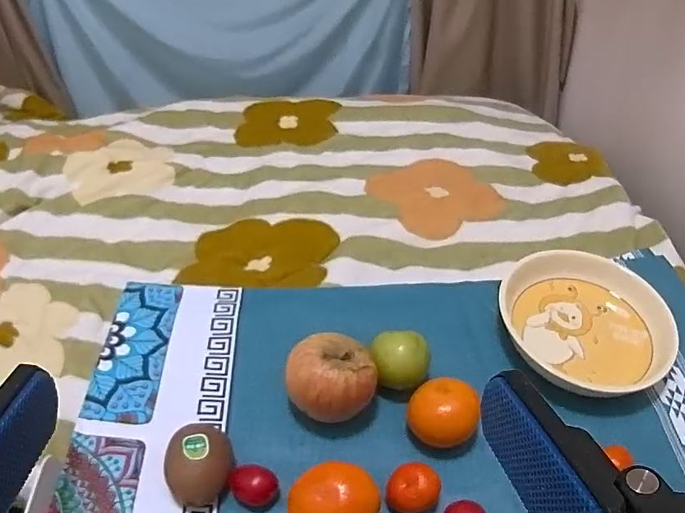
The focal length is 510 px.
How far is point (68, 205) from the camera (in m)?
1.044
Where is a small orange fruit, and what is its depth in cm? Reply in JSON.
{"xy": [441, 407], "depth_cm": 34.2}
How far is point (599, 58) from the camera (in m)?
1.193
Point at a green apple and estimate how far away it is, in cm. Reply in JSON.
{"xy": [400, 355], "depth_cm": 38.8}
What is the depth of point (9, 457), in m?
0.084
